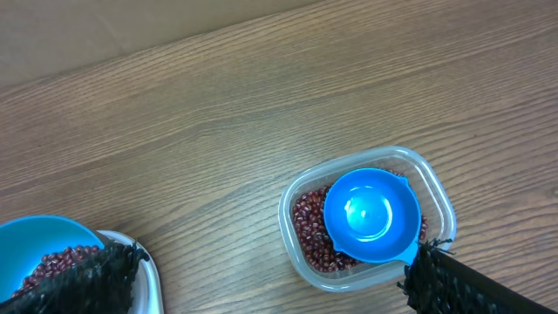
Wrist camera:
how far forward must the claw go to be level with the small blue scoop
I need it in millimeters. Roughly 168 mm.
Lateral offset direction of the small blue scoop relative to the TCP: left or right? Right.
